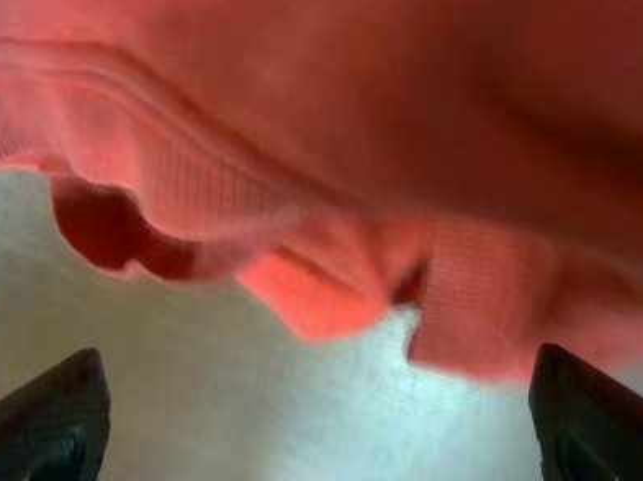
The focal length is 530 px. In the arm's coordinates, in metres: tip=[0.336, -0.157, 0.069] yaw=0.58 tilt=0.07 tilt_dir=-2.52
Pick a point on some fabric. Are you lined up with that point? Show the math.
Fabric: at (575, 85)
Going straight down, the gripper lands at: (339, 185)
Offset right in the picture ≈ 0.043 m
Offset up in the picture ≈ 0.047 m
Picture right, in the arm's axes = (cos(yaw), sin(yaw)) = (cos(0.58), sin(0.58)) = (0.836, 0.548)
Picture up, in the arm's axes = (-sin(yaw), cos(yaw)) = (-0.548, 0.836)
Move = offset right × picture right + offset up × picture up = 0.043 × (0.836, 0.548) + 0.047 × (-0.548, 0.836) = (0.010, 0.063) m
Goal = tip + move = (0.336, -0.157) + (0.010, 0.063) = (0.346, -0.094) m
Distance to move = √(0.010² + 0.063²) = 0.064 m
Lined up (within 0.02 m)? 0.064 ≥ 0.02, so no
